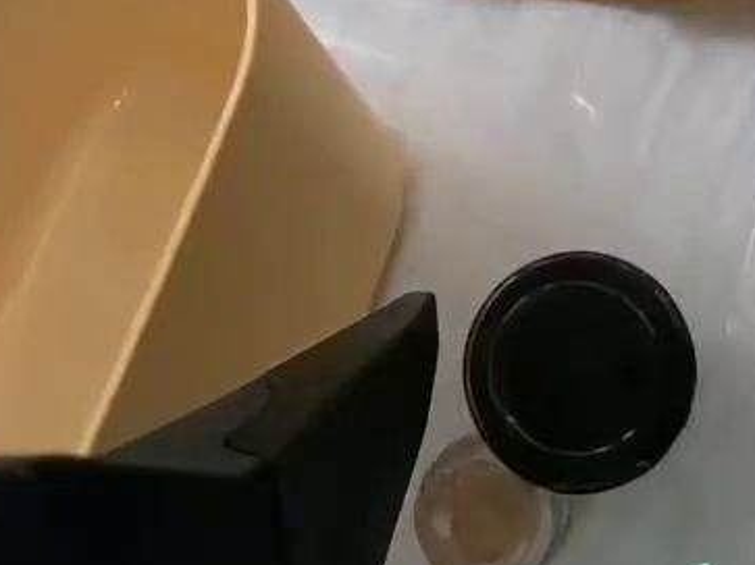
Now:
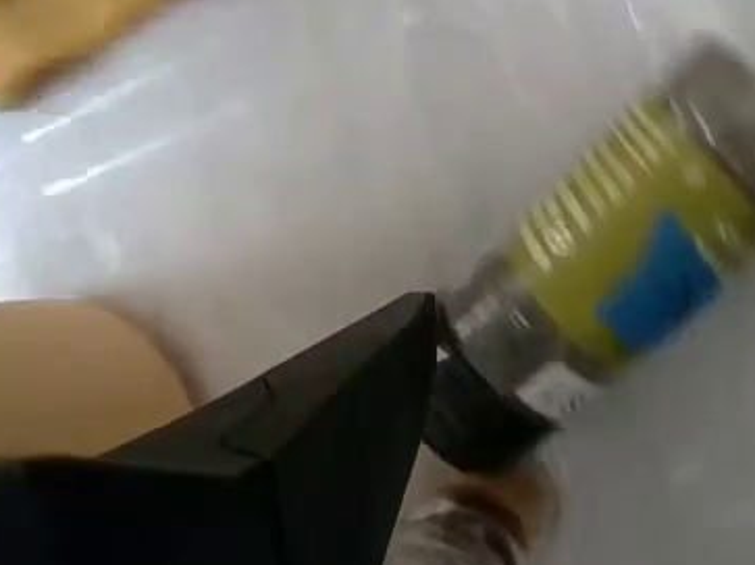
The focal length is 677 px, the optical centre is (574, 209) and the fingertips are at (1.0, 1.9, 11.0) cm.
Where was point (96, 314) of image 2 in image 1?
[389, 136]
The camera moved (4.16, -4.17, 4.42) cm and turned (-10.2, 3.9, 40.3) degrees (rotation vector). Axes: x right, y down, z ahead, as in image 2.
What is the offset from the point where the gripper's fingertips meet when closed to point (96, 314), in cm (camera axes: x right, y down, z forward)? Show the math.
Match in image 1: (389, 136)
Lens distortion: small
With the camera's turn undone = (389, 136) rotated by (10.2, -3.9, -40.3) degrees = (293, 179)
Parallax in x = 293 - 96 = 197 px
Pixels from centre = 293 - 574 = -281 px
Depth = (focal length * move right - pixels from centre * move ahead) / parallax = (677 * 4.16 - (-281) * 4.42) / 197 = (2816.32 - (-1242.02)) / 197 = 4058.34 / 197 = 20.6 cm
Right of the camera: about -14.7 cm
Down from the camera: about 3.2 cm
Offset = (right, down, depth) - fingertips = (-14.7, 3.2, 20.6) - (1.0, 1.9, 11.0) = (-15.7, 1.3, 9.6) cm
Between the fingers? no
